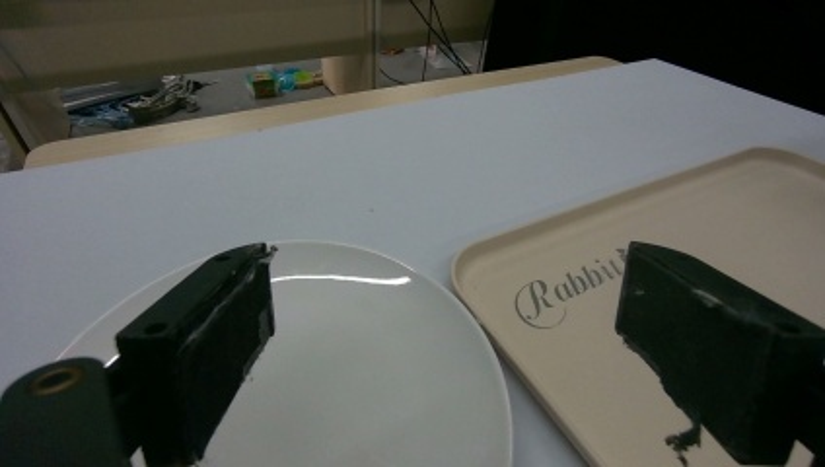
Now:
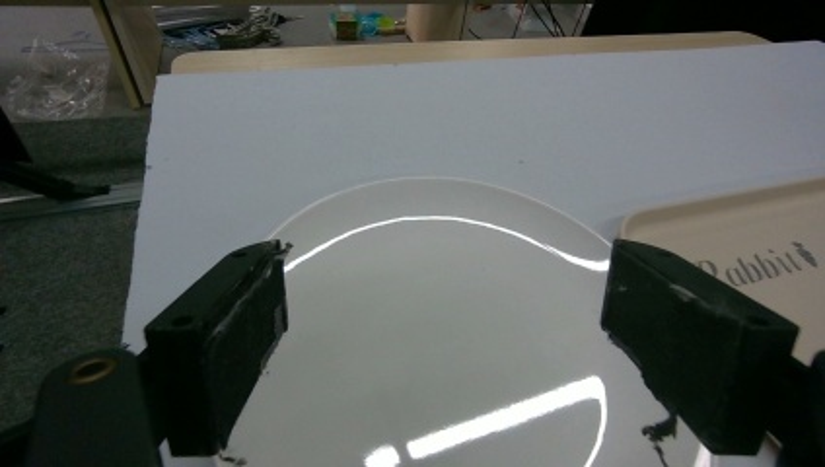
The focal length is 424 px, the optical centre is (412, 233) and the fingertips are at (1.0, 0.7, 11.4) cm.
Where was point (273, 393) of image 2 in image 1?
out of view
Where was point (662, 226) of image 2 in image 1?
[494, 256]
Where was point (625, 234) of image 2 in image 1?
[455, 271]
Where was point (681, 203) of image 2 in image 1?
[513, 229]
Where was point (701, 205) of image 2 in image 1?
[533, 228]
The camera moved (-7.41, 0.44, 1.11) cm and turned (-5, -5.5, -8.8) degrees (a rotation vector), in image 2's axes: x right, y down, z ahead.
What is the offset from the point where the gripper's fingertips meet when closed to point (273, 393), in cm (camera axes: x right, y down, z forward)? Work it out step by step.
Match in image 1: out of view, so can't triangulate
Depth by eye: about 16.6 cm
Right of the camera = (x - centre x) * depth / focal length = (273 - 412) * 16.6 / 424 = -5.4 cm
Down from the camera = (y - centre y) * depth / focal length = (393 - 233) * 16.6 / 424 = 6.3 cm
Offset = (right, down, depth) - fingertips = (-5.4, 6.3, 16.6) - (1.0, 0.7, 11.4) = (-6.4, 5.6, 5.2) cm
If I closed now, would that point be between the fingertips? no
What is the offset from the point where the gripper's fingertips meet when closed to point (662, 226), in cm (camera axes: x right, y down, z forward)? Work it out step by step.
Match in image 1: (494, 256)
Lens distortion: small
With the camera's turn undone = (494, 256) rotated by (5, 5.5, 8.8) degrees = (535, 235)
Disparity in x = 535 - 662 = -127 px
Pixels from centre = 535 - 412 = 123 px
Depth = (focal length * move right - pixels from centre * move ahead) / disparity = (424 * (-7.41) - 123 * 1.11) / (-127) = (-3141.84 - 136.53) / (-127) = -3278.37 / (-127) = 25.8 cm
Right of the camera = (x - centre x) * depth / focal length = (662 - 412) * 25.8 / 424 = 15.2 cm
Down from the camera = (y - centre y) * depth / focal length = (226 - 233) * 25.8 / 424 = -0.4 cm
Offset = (right, down, depth) - fingertips = (15.2, -0.4, 25.8) - (1.0, 0.7, 11.4) = (14.2, -1.1, 14.4) cm
If I closed now, would that point be between the fingertips? no
